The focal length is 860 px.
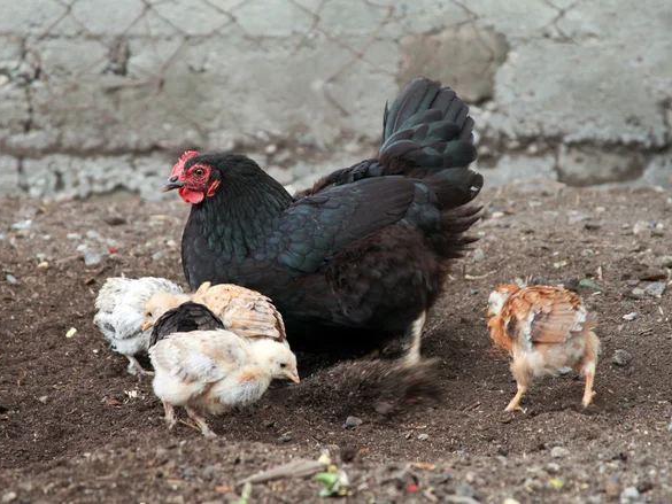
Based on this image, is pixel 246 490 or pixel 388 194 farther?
pixel 388 194

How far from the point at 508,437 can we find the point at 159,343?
1444mm

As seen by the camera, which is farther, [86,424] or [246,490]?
[86,424]

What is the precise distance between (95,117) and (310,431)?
4.20m

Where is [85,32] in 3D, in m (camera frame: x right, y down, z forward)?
(-2.00, -1.75, 6.87)

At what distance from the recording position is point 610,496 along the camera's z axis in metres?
2.75

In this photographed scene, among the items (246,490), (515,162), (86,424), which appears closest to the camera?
(246,490)

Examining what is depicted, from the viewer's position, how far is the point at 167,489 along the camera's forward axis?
9.03 feet

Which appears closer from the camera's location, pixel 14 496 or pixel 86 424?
pixel 14 496

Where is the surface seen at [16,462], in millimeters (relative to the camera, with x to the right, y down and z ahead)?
(-1256, 827, 3383)

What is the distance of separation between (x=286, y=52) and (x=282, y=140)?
2.33 feet

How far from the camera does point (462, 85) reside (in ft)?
22.9

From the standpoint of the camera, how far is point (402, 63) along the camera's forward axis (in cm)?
696

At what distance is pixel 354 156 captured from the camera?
23.2 feet

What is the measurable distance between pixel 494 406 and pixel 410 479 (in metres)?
1.10

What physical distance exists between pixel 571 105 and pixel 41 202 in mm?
4297

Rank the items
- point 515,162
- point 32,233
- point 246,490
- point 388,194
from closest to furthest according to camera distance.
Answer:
point 246,490 → point 388,194 → point 32,233 → point 515,162

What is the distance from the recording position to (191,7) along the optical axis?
22.6ft

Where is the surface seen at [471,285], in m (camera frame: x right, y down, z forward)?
(0.81, 0.20, 5.16)

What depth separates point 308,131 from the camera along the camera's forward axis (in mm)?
7016

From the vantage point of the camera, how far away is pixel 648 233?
5687 mm

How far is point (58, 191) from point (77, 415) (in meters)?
3.57

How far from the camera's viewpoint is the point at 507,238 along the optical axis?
5.76m
